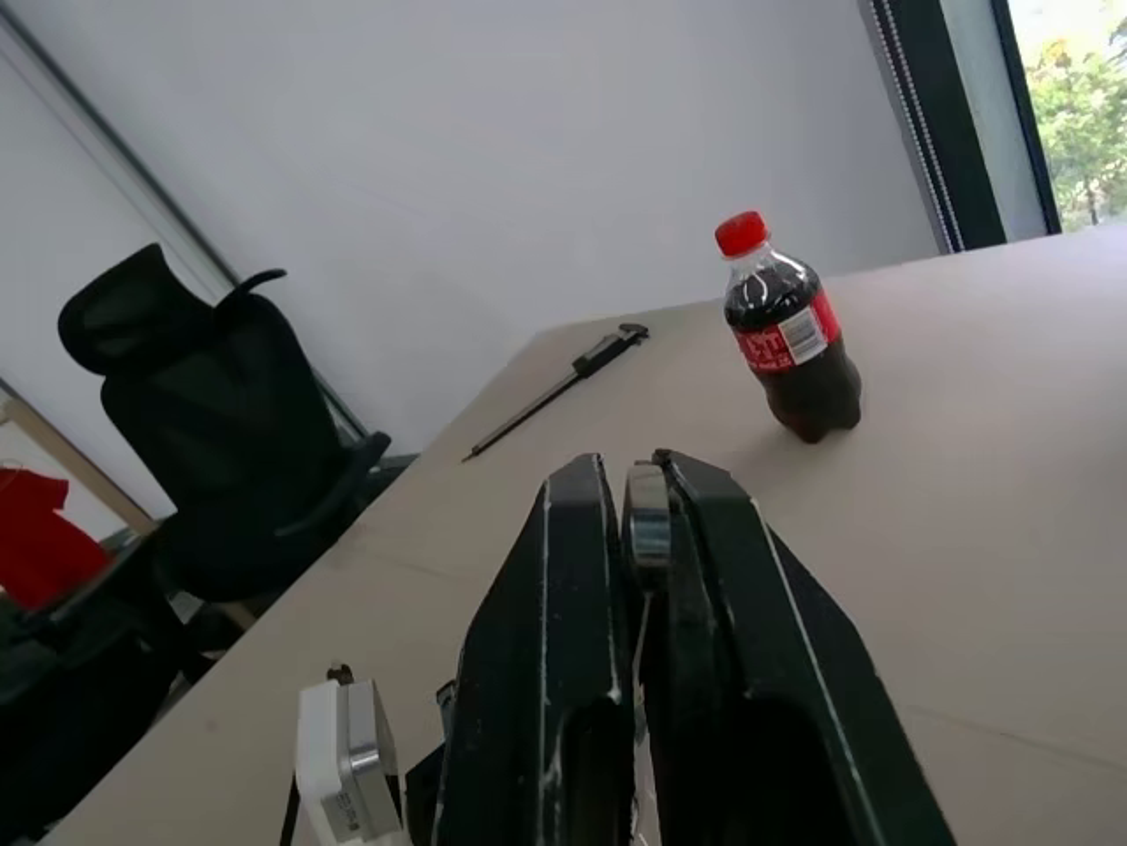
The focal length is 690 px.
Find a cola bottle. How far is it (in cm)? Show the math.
Position in the image: (780, 318)
Edge pixels: (732, 219), (836, 428)
Apparent size = sqrt((836 - 732)**2 + (428 - 219)**2) = 233 px
Physical size ~ 14.4 cm
Distance = focal length * physical size / apparent size = 690 * 14.4 / 233 = 42.6 cm
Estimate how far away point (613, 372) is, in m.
0.704
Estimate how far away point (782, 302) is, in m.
0.401
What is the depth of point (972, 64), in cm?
72.1
